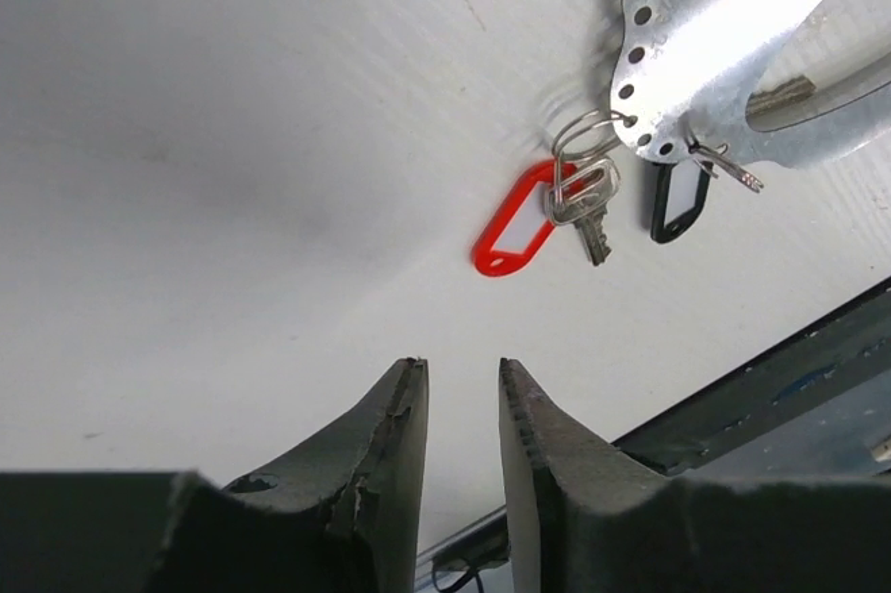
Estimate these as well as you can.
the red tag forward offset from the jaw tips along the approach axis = 6cm.
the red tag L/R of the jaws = Right.
